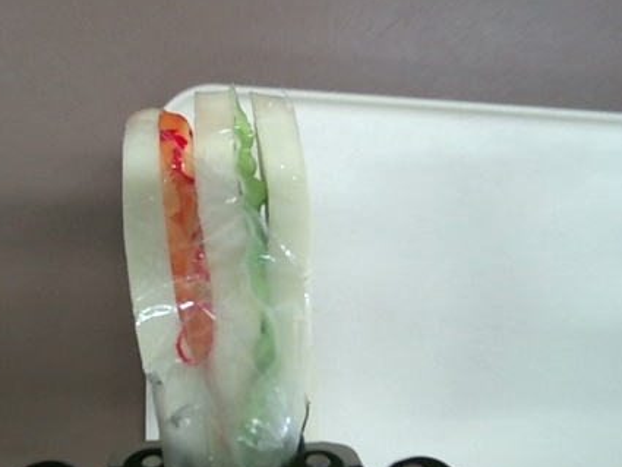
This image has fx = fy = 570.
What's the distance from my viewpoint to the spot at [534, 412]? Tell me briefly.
34.3 centimetres or so.
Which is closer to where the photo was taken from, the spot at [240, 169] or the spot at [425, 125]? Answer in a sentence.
The spot at [240, 169] is nearer the lens.
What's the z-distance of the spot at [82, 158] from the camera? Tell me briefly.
Approximately 30.7 centimetres.
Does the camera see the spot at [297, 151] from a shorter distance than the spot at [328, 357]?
Yep
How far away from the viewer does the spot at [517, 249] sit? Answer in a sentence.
It's about 32.3 centimetres away.
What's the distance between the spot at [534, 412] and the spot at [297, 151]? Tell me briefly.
roughly 25.6 centimetres
